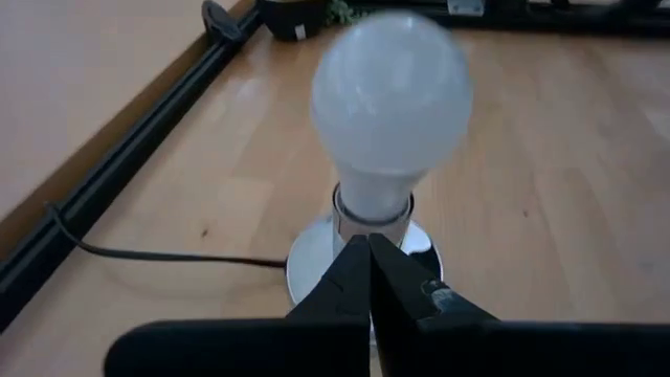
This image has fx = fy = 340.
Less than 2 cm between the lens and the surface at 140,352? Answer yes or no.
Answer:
No
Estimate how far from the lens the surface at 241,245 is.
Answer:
About 24.0 cm
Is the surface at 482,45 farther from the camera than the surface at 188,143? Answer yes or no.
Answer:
Yes
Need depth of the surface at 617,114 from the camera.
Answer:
About 33.9 cm
